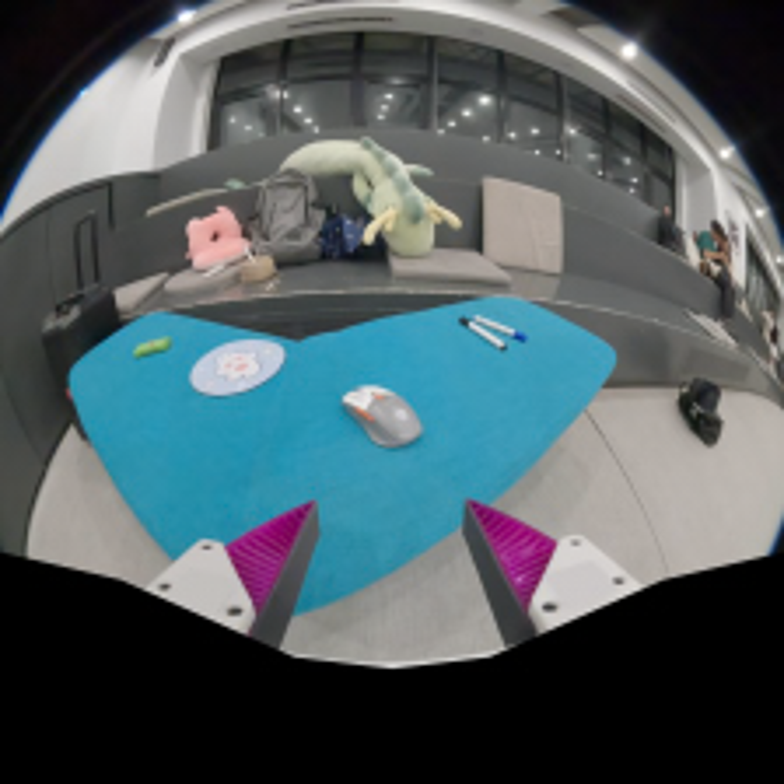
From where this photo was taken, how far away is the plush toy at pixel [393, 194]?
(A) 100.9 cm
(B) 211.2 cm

A

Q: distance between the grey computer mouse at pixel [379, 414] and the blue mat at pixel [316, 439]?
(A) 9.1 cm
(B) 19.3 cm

A

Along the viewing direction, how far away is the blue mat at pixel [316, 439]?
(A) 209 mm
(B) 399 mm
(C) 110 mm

B

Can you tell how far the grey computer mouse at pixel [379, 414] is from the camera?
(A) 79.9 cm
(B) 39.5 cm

B

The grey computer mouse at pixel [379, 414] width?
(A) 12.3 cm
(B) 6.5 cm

B

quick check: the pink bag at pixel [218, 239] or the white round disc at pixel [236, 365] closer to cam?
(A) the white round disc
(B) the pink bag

A

